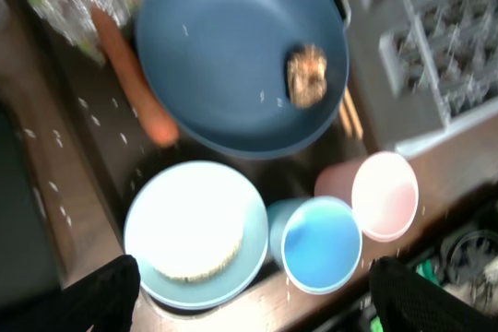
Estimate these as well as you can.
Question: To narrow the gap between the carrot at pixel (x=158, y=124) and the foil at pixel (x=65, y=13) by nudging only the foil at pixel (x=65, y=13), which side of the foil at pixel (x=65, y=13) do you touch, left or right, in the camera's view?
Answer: Left

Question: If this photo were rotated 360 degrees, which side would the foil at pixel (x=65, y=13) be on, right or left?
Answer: Left

